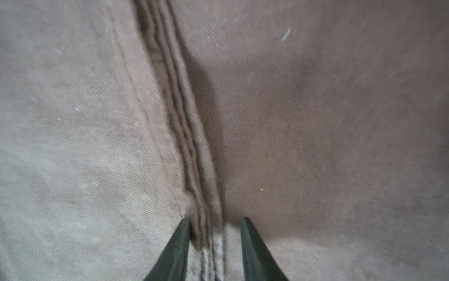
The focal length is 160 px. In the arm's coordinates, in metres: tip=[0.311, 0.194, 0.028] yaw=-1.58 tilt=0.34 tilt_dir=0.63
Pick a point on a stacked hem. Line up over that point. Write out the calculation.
Stacked hem: at (185, 136)
Going straight down, the gripper lands at: (212, 226)
Offset right in the picture ≈ -0.013 m
Offset up in the picture ≈ 0.052 m
Picture right, in the arm's axes = (cos(yaw), sin(yaw)) = (cos(-1.58), sin(-1.58)) = (-0.009, -1.000)
Picture up, in the arm's axes = (-sin(yaw), cos(yaw)) = (1.000, -0.009)
Move = offset right * picture right + offset up * picture up = -0.013 * (-0.009, -1.000) + 0.052 * (1.000, -0.009) = (0.052, 0.013) m
New position = tip + move = (0.311, 0.194) + (0.052, 0.013) = (0.363, 0.207) m
Distance to move = sqrt(0.052^2 + 0.013^2) = 0.054 m
Lined up before moving (within 0.02 m)? 0.054 >= 0.02, so no
